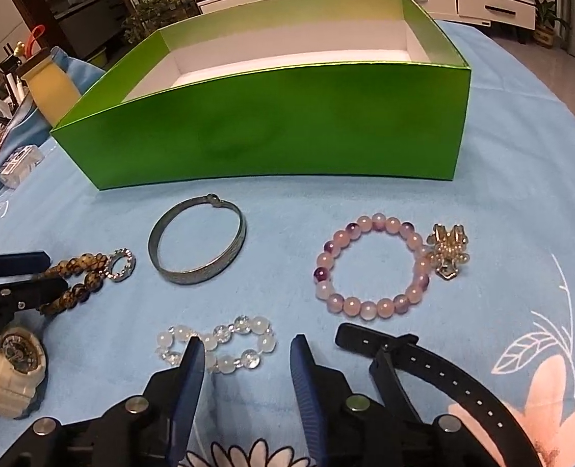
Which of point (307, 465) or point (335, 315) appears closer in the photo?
point (307, 465)

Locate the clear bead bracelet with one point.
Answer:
[218, 346]

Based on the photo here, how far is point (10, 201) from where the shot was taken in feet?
0.940

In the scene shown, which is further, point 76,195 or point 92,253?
point 76,195

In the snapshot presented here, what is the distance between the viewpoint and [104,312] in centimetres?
15.7

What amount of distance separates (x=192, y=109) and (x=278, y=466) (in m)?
0.178

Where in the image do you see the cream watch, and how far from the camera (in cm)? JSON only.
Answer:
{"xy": [11, 374], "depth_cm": 10.8}

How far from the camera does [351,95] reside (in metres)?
0.139

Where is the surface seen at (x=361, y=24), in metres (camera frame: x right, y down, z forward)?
(0.082, -0.217, 0.266)

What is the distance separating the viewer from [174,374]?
0.280ft

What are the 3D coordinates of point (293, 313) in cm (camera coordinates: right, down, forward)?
(0.3, 3.6, 13.9)

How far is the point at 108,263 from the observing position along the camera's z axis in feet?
0.573

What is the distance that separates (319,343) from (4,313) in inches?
6.74

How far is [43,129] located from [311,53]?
0.424m

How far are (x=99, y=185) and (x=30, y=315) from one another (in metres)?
0.123

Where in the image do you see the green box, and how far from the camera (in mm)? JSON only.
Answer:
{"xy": [279, 132], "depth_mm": 166}

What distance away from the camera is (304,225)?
167mm

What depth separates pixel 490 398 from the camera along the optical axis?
3.33 inches

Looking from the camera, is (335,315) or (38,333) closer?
(335,315)

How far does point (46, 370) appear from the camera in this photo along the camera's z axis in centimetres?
13.7
